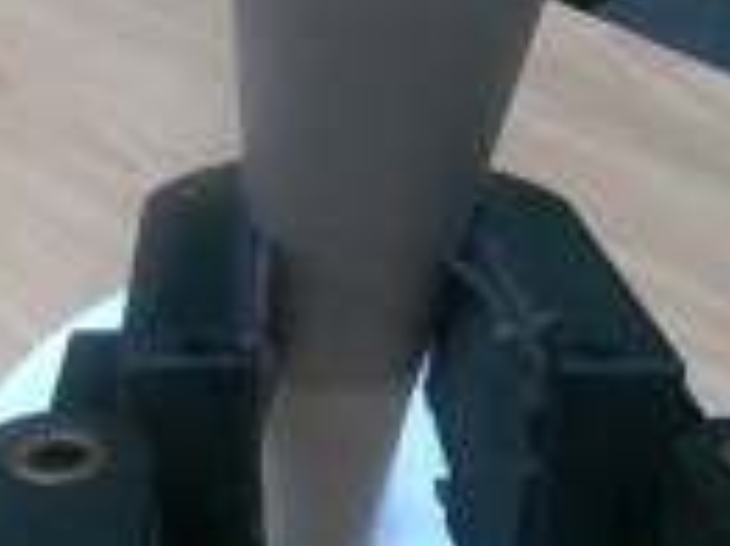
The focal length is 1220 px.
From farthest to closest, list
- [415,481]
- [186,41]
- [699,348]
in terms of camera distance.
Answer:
[186,41], [699,348], [415,481]

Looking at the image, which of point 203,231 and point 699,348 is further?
point 699,348

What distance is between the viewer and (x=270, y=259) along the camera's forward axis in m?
0.092

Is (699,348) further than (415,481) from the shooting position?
Yes

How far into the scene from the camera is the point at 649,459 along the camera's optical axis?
7.9 centimetres

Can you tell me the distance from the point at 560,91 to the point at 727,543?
420mm

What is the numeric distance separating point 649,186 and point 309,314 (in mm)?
358

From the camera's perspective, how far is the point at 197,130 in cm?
44.2

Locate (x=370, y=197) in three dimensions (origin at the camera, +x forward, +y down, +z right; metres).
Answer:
(0.085, -0.005, 0.000)

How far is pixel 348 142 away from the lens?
8.1 cm

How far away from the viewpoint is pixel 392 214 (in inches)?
3.41

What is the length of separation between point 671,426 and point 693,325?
32.1 cm

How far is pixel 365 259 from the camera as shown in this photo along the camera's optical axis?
9.0 cm

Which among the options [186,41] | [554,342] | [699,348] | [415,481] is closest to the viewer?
[554,342]

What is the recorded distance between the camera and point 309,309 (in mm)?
94

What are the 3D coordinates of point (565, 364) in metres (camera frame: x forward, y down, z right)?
(0.076, 0.006, 0.012)

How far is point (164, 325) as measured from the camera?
7.9 centimetres

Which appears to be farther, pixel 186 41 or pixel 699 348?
pixel 186 41

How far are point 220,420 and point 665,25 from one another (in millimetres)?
1631

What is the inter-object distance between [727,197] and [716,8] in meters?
1.309

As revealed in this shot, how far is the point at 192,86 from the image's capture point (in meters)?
0.462

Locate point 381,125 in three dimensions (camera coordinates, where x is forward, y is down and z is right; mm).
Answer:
(80, -10, 1)
